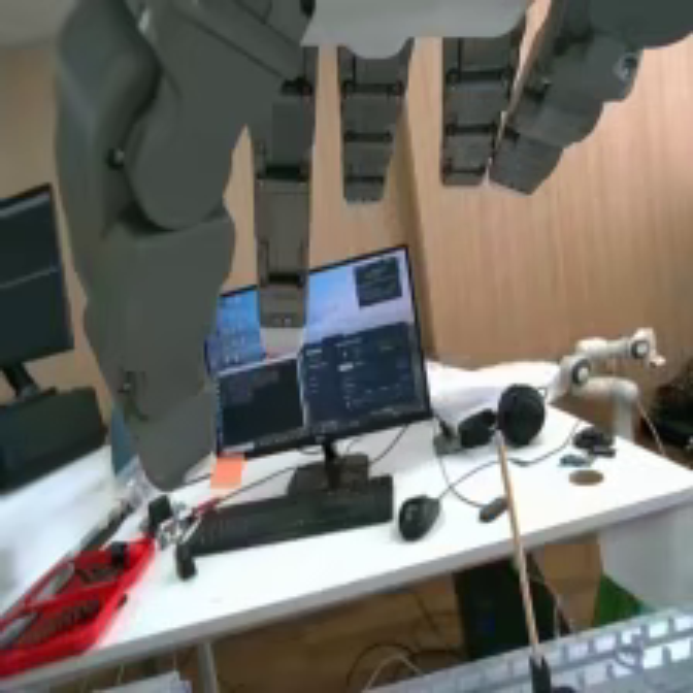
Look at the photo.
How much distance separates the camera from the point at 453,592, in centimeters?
185.5 cm
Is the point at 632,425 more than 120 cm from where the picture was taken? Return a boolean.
true
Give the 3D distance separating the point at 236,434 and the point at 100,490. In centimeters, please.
47.8 cm
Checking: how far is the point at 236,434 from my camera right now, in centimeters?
105.4 cm
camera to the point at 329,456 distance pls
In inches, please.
43.6 in
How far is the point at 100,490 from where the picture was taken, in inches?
47.3 in
